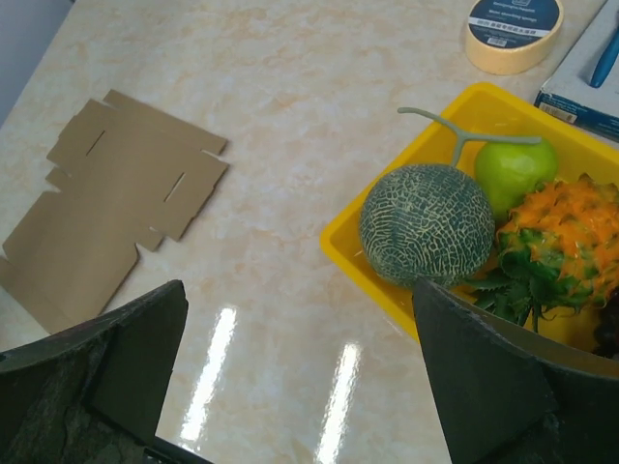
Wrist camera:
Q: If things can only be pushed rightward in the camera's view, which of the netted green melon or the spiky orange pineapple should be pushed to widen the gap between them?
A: the spiky orange pineapple
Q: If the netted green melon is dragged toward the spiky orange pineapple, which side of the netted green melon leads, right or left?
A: right
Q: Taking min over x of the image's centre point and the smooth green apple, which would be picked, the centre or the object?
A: the centre
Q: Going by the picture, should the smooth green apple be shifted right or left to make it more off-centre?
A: right
